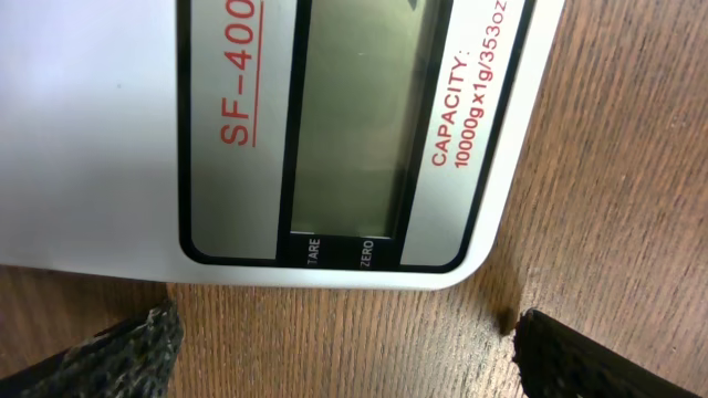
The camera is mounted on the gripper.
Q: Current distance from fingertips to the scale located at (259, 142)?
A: The fingertips are 5.8cm from the scale located at (259, 142).
